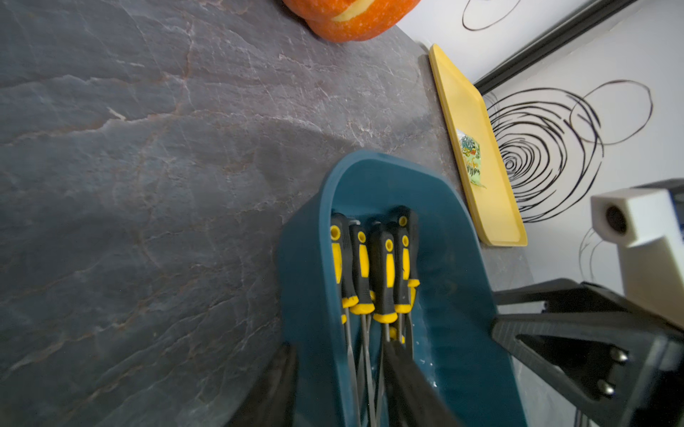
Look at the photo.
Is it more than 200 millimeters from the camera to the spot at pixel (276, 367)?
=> no
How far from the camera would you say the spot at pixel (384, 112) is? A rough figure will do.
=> Roughly 294 millimeters.
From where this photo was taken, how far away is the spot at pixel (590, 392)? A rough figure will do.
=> About 150 millimeters from the camera.
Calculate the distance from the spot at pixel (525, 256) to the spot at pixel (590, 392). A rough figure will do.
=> Just about 485 millimeters.
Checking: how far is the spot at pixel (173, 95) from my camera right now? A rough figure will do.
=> Somewhere near 135 millimeters.
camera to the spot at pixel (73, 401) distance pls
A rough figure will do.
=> Depth: 84 millimeters.
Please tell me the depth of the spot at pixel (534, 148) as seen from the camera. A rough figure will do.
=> About 596 millimeters.
